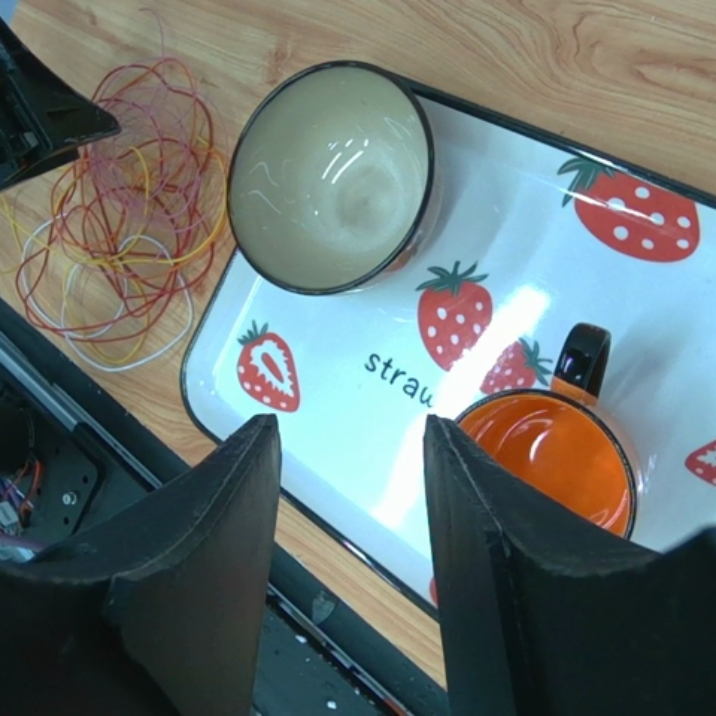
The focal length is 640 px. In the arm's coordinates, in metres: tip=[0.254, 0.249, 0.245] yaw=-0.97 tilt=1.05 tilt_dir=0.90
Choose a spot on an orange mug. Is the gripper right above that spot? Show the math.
Orange mug: pixel (551, 439)
Where the gripper would land: (509, 421)
Offset right in the picture ≈ 0.015 m
Offset up in the picture ≈ -0.008 m
Picture right, in the arm's axes = (cos(yaw), sin(yaw)) = (cos(-0.97), sin(-0.97)) = (0.565, -0.825)
Picture up, in the arm's axes = (-sin(yaw), cos(yaw)) = (0.825, 0.565)
Move = offset right * picture right + offset up * picture up = 0.015 * (0.565, -0.825) + (-0.008) * (0.825, 0.565) = (0.002, -0.017) m
Goal = tip + move = (0.254, 0.249) + (0.002, -0.017) = (0.256, 0.232) m
Length of the move = sqrt(0.002^2 + (-0.017)^2) = 0.017 m
Lined up (within 0.02 m)? 0.017 < 0.02, so yes
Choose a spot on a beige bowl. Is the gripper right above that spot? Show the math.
Beige bowl: pixel (330, 182)
Where the gripper would land: (509, 421)
Offset right in the picture ≈ -0.123 m
Offset up in the picture ≈ 0.147 m
Picture right, in the arm's axes = (cos(yaw), sin(yaw)) = (cos(-0.97), sin(-0.97)) = (0.565, -0.825)
Picture up, in the arm's axes = (-sin(yaw), cos(yaw)) = (0.825, 0.565)
Move = offset right * picture right + offset up * picture up = -0.123 * (0.565, -0.825) + 0.147 * (0.825, 0.565) = (0.052, 0.185) m
Goal = tip + move = (0.254, 0.249) + (0.052, 0.185) = (0.306, 0.434) m
Length of the move = sqrt(0.052^2 + 0.185^2) = 0.192 m
Lined up (within 0.02 m)? 0.192 >= 0.02, so no
